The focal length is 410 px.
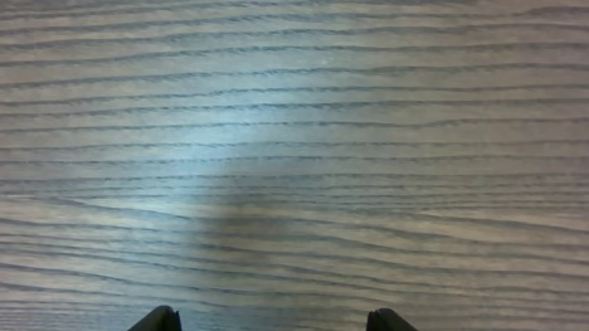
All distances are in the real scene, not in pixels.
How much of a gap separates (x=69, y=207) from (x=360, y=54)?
167mm

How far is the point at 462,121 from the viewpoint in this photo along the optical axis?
22.5 centimetres

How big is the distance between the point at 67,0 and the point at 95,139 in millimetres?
70

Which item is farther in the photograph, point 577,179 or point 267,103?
point 577,179

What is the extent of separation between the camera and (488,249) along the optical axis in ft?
0.744

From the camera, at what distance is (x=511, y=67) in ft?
0.754

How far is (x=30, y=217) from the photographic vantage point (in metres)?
0.193

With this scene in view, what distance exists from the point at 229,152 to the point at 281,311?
8.6cm

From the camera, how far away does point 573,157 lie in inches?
9.23

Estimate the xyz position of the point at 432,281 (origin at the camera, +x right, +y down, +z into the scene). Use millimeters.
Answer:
(74, 63, 222)

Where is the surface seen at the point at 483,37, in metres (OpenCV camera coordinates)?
(0.102, -0.069, 0.228)

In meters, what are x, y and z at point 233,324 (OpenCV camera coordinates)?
(-0.032, 0.082, 0.206)

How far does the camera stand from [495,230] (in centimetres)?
22.7

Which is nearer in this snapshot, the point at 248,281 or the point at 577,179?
the point at 248,281

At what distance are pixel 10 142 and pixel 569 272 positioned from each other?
30.4 cm

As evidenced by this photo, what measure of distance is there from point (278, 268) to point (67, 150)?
0.399ft

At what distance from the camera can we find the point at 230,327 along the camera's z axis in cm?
20.6

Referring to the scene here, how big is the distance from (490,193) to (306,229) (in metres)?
0.103

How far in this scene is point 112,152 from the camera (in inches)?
7.84

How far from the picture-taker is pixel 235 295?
20.7 centimetres
